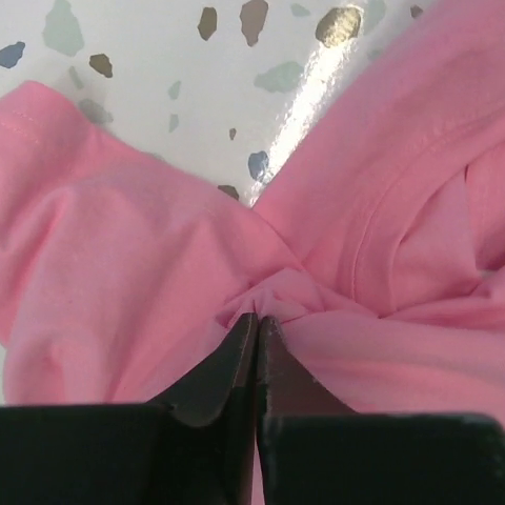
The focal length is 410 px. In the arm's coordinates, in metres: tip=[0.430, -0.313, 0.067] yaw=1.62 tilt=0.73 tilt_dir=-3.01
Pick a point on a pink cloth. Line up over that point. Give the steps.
Pink cloth: at (426, 247)
Where the gripper would land: (264, 312)
Error right in the image ≈ 0.067 m
Error up in the image ≈ 0.025 m
Image right, in the arm's axes = (cos(yaw), sin(yaw)) = (cos(1.62), sin(1.62)) = (-0.049, 0.999)
Image up, in the arm's axes = (-sin(yaw), cos(yaw)) = (-0.999, -0.049)
Move = error right * image right + error up * image up = 0.067 * (-0.049, 0.999) + 0.025 * (-0.999, -0.049) = (-0.028, 0.066) m
New position = tip + move = (0.430, -0.313) + (-0.028, 0.066) = (0.402, -0.247) m
Length of the move = sqrt((-0.028)^2 + 0.066^2) = 0.072 m
Lined up to begin with (within 0.02 m)? 0.072 >= 0.02, so no
